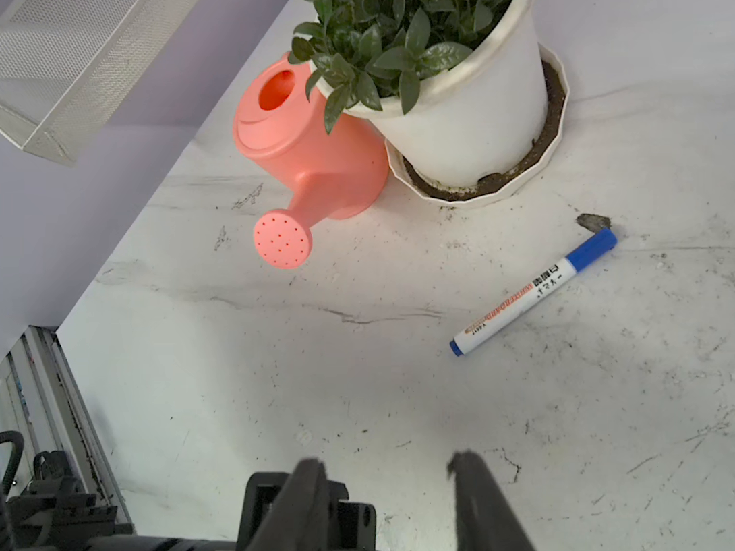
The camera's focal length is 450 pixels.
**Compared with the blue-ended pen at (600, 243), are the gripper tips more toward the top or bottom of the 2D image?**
Bottom

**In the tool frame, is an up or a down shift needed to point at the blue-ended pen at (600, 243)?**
Down

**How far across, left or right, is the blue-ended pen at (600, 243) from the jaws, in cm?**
Right by 14.8 centimeters

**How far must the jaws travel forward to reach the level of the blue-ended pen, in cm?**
21.3 centimeters

